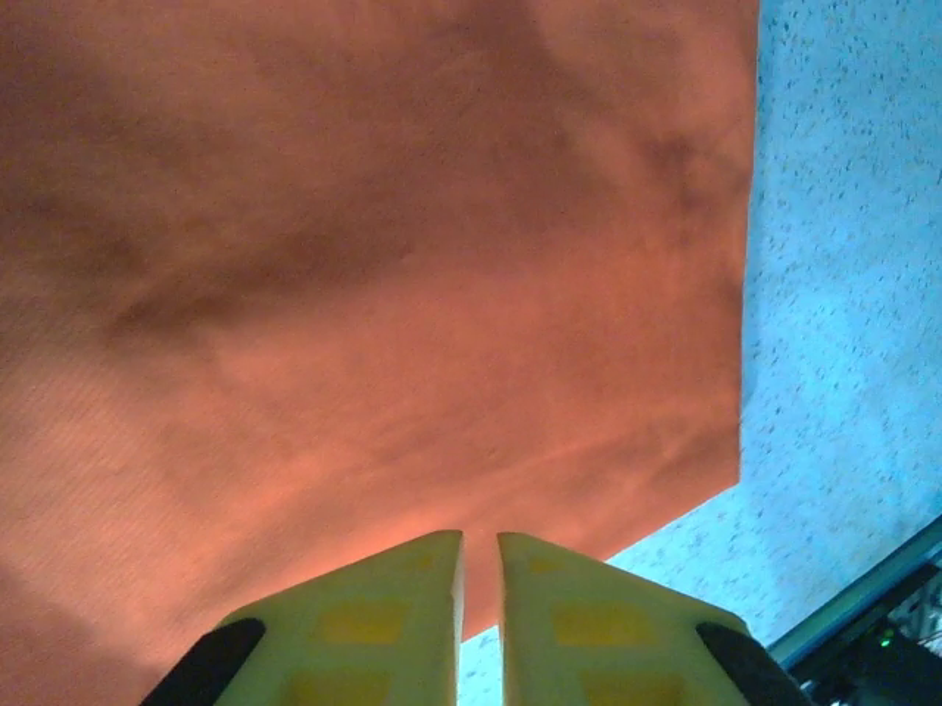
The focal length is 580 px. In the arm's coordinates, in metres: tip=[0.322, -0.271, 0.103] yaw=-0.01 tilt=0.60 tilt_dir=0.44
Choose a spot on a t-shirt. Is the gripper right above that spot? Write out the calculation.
T-shirt: at (370, 265)
Spot straight below the gripper: (340, 430)
Error right in the image ≈ 0.011 m
Error up in the image ≈ 0.043 m
Image right, in the arm's axes = (cos(yaw), sin(yaw)) = (cos(-0.01), sin(-0.01)) = (1.000, -0.010)
Image up, in the arm's axes = (-sin(yaw), cos(yaw)) = (0.010, 1.000)
Move = error right · image right + error up · image up = 0.011 · (1.000, -0.010) + 0.043 · (0.010, 1.000) = (0.011, 0.043) m
Goal = tip + move = (0.322, -0.271) + (0.011, 0.043) = (0.333, -0.228) m
Length of the move = √(0.011² + 0.043²) = 0.044 m
Lined up (within 0.02 m)? 0.044 ≥ 0.02, so no
